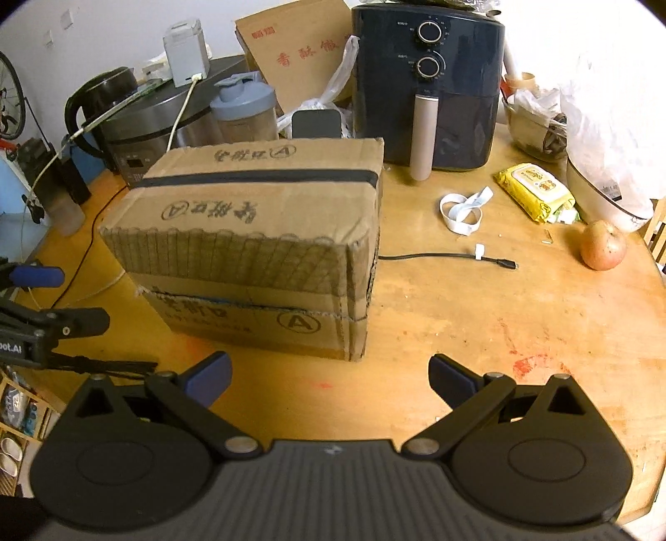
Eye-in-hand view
Query: Determine whether the point at (x=278, y=222) is positioned at a distance of less than 36cm from the camera. True or false?
Result: true
Query: Is the point at (x=354, y=424) located more distant from the camera compared to the point at (x=353, y=240)? True or false?
Result: true
Query: From this vantage point, how far off is the point at (x=345, y=304)?
Result: 21.9cm
Query: between the point at (x=227, y=58) and the point at (x=156, y=157) which is further from camera
Result: the point at (x=227, y=58)
